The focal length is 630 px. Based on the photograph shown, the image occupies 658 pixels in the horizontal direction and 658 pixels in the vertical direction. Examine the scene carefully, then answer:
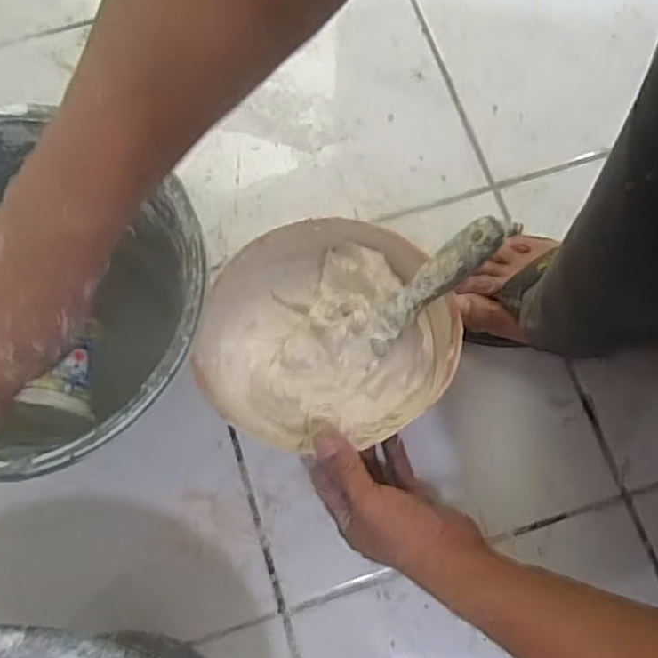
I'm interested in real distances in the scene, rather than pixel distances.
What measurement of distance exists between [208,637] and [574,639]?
296 millimetres

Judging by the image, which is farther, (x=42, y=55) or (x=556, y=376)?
(x=42, y=55)

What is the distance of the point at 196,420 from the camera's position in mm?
551

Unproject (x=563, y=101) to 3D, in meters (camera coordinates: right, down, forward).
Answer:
(0.235, -0.228, 0.636)

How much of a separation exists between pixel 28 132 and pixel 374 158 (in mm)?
311

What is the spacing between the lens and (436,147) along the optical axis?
0.621 metres

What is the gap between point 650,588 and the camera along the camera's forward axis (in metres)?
0.518

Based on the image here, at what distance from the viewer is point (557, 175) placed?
1.945 ft

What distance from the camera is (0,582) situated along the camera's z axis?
0.489 m

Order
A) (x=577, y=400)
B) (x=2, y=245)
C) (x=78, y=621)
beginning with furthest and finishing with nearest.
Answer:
(x=577, y=400), (x=78, y=621), (x=2, y=245)

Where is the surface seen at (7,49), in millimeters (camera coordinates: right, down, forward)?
(-323, -281, 632)

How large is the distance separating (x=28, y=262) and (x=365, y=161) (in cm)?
37.7

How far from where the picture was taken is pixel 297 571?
20.03 inches

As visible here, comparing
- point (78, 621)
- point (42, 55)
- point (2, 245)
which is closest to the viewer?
point (2, 245)

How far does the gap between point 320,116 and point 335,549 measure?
0.406 metres

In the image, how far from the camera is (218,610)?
499 millimetres

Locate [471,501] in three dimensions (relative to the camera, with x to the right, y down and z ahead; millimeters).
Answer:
(120, 145, 525)

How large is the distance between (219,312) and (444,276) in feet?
0.639

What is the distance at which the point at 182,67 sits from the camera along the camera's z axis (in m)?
0.276

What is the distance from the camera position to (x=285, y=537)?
514 mm

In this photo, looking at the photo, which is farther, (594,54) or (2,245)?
(594,54)

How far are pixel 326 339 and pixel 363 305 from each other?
0.041m
